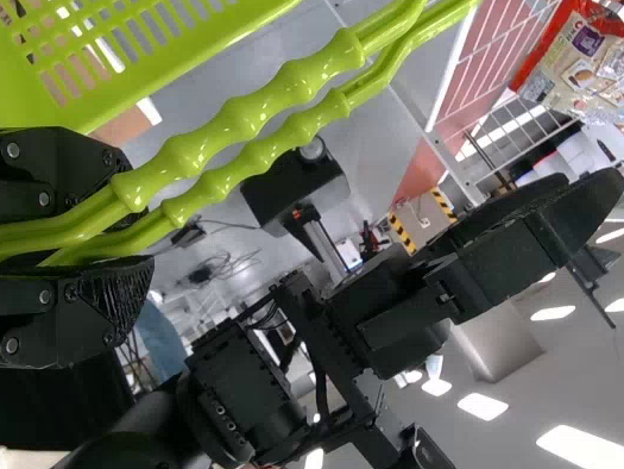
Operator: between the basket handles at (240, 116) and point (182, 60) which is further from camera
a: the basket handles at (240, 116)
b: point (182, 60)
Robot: b
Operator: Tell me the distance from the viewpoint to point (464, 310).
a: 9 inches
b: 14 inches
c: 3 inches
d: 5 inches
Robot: a
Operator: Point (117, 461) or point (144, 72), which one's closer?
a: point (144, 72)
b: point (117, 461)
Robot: b
